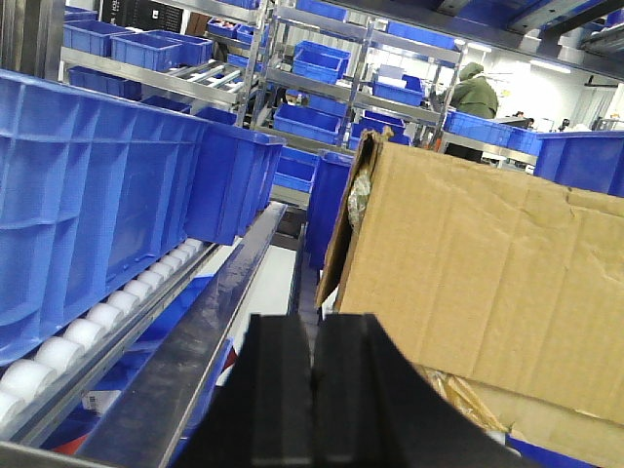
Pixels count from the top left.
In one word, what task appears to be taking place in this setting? Sorting
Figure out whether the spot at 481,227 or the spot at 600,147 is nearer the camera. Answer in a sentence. Comparing the spot at 600,147 with the spot at 481,227, the nearer to the camera is the spot at 481,227.
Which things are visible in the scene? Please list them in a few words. Blue bins, white rollers, metal rails, brown cardboard, shelving, a person
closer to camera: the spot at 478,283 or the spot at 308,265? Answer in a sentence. Checking the spot at 478,283 against the spot at 308,265, the one with less depth is the spot at 478,283.
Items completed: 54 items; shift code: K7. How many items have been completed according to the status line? The status line states that 54 items have been completed.
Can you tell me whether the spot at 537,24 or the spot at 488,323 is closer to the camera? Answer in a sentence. Between the spot at 537,24 and the spot at 488,323, the one that comes first in depth is the spot at 488,323.
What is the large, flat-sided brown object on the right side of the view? It is a large piece of cardboard, possibly the side of a box.
